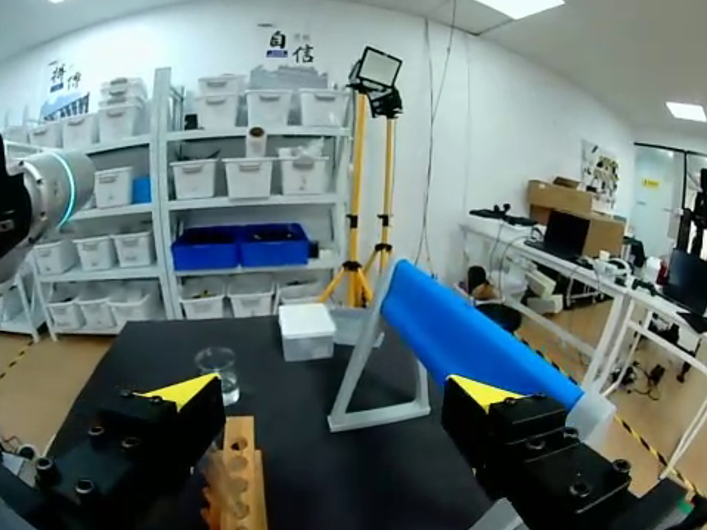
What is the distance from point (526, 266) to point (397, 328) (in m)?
2.975

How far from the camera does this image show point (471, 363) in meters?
0.212

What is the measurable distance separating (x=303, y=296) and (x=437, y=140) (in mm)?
1733

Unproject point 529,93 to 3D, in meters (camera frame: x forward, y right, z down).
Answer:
(2.631, 1.943, -1.864)

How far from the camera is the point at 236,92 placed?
1598mm

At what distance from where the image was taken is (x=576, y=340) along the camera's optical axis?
171.1 centimetres

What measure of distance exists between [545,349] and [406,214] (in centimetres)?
158.3

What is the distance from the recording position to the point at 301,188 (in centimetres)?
180.5

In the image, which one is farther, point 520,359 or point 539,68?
point 539,68

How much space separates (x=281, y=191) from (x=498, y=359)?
70.77 inches

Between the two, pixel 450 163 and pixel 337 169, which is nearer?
pixel 337 169

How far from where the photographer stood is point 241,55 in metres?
1.864

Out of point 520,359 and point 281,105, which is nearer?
point 520,359

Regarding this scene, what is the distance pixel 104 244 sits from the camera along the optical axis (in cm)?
154.0

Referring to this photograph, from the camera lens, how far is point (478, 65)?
7.863 ft

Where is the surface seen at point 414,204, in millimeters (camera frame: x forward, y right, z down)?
(2583, 516, -514)

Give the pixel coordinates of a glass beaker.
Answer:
[214, 365]

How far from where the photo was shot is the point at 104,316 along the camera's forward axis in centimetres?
161.1
